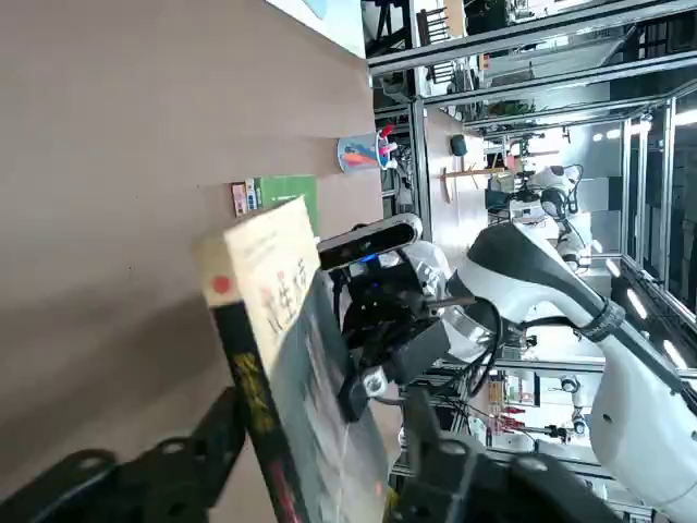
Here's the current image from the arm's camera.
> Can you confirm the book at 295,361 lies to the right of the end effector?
nope
